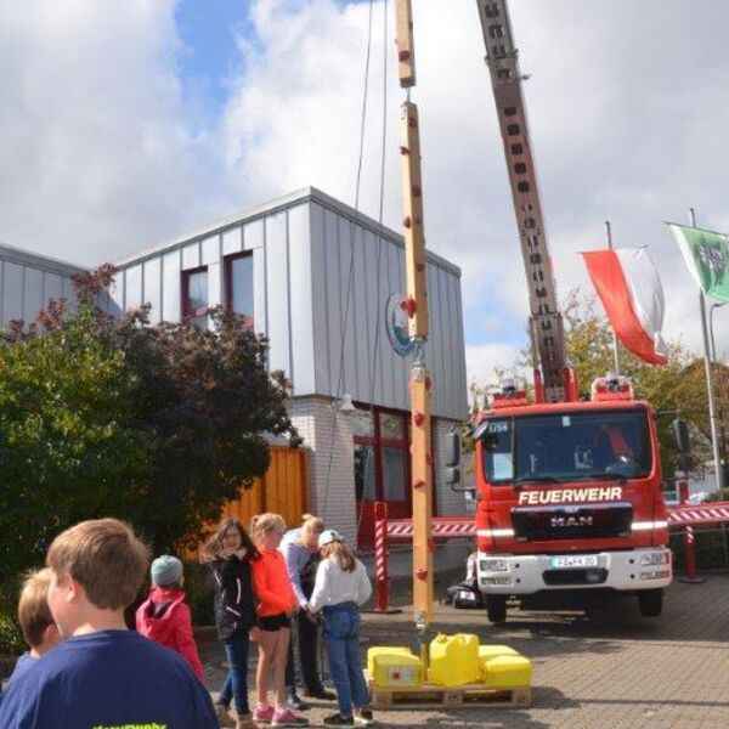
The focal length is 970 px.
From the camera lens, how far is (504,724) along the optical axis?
24.7 ft

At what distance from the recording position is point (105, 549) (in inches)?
95.7

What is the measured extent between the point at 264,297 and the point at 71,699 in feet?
52.5

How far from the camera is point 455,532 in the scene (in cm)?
1405

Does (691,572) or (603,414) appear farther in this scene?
(691,572)

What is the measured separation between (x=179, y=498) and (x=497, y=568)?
405cm

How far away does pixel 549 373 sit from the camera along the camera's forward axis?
14891mm

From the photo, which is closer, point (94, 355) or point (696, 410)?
point (94, 355)

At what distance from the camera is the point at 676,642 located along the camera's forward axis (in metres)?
11.4

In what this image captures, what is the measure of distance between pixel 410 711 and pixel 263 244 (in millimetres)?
11657

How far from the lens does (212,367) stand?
11.4 m

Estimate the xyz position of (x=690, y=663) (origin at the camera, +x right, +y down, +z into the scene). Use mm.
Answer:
(3356, 3081, 9930)

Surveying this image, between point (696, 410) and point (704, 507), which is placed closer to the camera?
point (704, 507)

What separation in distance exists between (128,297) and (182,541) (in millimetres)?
9132

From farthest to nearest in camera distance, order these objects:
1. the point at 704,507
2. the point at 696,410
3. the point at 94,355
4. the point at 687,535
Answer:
the point at 696,410 > the point at 687,535 > the point at 704,507 > the point at 94,355

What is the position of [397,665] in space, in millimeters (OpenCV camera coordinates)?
(285, 2563, 8227)

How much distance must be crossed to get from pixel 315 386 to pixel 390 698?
31.5 ft

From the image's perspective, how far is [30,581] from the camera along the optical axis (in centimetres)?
357

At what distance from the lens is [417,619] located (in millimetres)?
8344

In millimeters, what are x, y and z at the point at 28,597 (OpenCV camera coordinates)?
(-1224, 847, 3516)

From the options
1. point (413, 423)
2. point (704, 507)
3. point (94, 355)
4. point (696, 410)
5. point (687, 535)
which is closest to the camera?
point (413, 423)

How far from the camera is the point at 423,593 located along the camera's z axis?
838 cm

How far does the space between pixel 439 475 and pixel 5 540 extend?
42.8ft
